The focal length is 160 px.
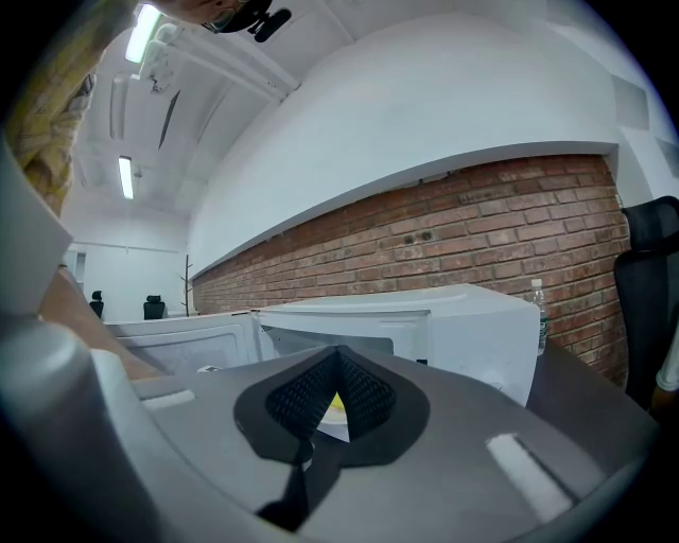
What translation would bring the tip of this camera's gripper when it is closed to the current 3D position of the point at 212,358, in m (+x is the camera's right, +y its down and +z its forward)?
(-0.235, 0.119, 0.127)

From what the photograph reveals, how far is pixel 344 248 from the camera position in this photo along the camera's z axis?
2.541 ft

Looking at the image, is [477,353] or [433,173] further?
[433,173]

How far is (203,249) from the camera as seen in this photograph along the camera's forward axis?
6.282 ft

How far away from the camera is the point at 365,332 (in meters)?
0.18

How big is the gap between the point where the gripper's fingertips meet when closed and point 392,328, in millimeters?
87

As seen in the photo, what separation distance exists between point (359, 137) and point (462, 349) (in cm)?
81.5

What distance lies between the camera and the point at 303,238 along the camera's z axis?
929mm

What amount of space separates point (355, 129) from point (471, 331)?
85.5cm

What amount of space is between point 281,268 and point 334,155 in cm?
74.9

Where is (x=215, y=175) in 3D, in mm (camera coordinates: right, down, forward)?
(-1910, -1441, 1901)

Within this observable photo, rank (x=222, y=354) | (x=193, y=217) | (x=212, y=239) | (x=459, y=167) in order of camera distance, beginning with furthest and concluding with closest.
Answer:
(x=193, y=217) → (x=212, y=239) → (x=459, y=167) → (x=222, y=354)

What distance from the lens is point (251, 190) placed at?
108.9 centimetres

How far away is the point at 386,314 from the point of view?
0.17 meters

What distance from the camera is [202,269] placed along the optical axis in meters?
1.93

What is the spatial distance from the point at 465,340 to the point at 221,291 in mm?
2298

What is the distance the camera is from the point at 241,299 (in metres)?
1.38

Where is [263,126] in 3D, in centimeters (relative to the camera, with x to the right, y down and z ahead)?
(-72.0, -135.0, 113.7)

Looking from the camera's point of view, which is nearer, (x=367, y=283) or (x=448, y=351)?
(x=448, y=351)

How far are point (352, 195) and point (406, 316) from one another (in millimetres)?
614

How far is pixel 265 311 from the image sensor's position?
0.30m

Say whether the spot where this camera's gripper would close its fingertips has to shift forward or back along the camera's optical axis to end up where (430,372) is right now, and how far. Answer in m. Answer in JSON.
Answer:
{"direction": "back", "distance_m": 0.041}

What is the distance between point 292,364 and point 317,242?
0.82 m

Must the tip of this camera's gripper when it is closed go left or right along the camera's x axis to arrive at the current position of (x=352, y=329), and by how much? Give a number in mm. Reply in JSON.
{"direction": "right", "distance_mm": 23}

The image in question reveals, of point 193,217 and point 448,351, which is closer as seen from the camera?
point 448,351

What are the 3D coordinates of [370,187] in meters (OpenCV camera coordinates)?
(0.125, -0.326, 0.594)

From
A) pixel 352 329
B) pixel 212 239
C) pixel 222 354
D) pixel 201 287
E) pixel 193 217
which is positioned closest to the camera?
pixel 352 329
